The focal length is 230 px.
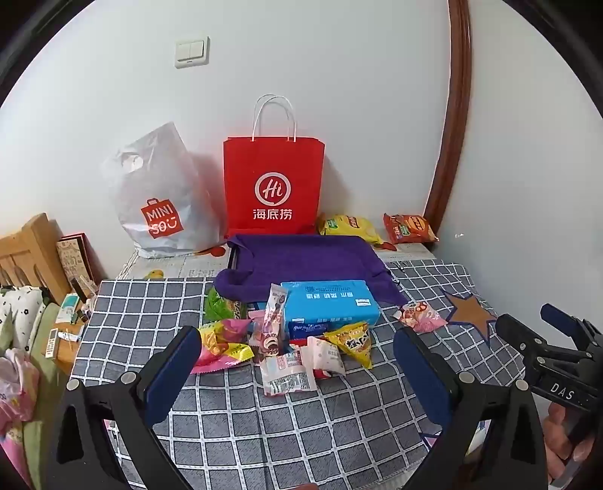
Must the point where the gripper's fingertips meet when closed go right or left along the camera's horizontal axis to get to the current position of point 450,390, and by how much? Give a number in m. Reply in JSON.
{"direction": "right", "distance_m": 0.052}

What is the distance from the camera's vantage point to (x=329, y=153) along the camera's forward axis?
597 mm

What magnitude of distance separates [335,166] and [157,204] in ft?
1.588

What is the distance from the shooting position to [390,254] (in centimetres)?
62.4

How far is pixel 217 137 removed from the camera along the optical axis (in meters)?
0.514

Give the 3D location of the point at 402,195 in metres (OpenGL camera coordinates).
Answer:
(0.360, 0.228, -0.715)

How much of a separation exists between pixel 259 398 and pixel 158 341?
197 millimetres

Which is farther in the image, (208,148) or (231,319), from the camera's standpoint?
(208,148)

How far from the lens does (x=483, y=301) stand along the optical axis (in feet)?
1.577

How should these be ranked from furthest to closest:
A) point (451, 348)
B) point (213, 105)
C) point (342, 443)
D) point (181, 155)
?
point (213, 105) → point (181, 155) → point (451, 348) → point (342, 443)

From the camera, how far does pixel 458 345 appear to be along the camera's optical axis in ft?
1.125

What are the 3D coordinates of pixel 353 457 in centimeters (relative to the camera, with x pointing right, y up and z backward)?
(7.0, -24.4, -20.6)

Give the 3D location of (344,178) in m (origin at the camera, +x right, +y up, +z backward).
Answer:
(0.140, 0.248, -0.651)

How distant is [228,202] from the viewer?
52.9 cm

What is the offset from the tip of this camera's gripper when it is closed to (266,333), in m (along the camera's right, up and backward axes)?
(-0.044, -0.069, -0.193)

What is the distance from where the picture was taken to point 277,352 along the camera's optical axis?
323 millimetres

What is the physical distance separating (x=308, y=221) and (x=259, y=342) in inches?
13.62

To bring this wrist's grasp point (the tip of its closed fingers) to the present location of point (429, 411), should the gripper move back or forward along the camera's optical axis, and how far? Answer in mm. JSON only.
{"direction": "back", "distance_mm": 67}

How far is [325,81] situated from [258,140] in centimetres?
25.3

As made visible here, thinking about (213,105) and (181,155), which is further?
(213,105)

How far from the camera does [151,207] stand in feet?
1.466

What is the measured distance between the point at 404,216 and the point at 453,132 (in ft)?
1.174

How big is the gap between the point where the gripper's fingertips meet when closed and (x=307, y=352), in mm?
205

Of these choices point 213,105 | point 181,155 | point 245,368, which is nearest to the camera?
point 245,368

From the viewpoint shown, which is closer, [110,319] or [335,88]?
[110,319]

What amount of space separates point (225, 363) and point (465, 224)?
0.778 meters

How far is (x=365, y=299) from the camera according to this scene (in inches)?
14.68
